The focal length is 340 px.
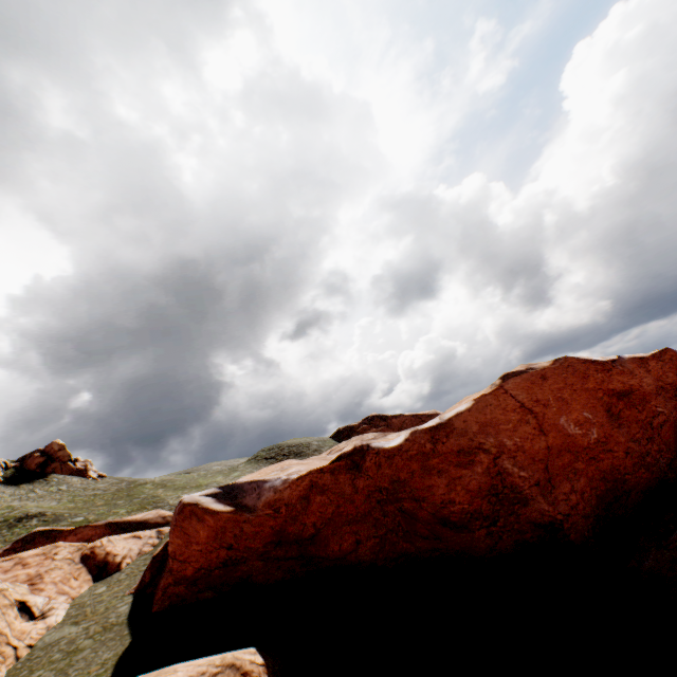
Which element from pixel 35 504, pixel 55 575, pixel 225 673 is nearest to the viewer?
pixel 225 673

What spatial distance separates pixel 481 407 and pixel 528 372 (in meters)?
3.94

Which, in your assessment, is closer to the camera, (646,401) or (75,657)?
(75,657)

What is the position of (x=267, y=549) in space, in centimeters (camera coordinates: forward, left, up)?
(1862, 393, -1161)

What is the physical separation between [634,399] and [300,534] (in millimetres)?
19912

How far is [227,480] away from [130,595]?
31517 mm

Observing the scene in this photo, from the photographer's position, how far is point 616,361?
20.2 m

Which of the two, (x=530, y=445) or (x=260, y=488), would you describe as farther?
(x=260, y=488)

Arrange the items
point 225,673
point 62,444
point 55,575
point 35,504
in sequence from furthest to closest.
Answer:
point 62,444 → point 35,504 → point 55,575 → point 225,673

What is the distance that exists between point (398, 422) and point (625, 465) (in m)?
46.7

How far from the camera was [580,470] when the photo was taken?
17.0 metres

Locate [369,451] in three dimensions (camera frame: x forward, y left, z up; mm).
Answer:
(17531, -1616, -5835)

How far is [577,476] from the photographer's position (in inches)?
667

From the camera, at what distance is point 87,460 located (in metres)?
66.8

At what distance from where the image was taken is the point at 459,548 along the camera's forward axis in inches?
677

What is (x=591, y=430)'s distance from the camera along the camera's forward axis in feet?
56.8

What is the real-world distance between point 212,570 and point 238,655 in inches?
338

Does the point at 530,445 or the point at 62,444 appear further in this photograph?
the point at 62,444

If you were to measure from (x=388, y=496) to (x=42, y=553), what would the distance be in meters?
26.3

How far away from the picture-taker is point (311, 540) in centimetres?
1819

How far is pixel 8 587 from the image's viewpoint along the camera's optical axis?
67.6ft

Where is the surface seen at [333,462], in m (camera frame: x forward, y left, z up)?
(17.70, 0.25, -6.50)

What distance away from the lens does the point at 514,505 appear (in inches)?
639
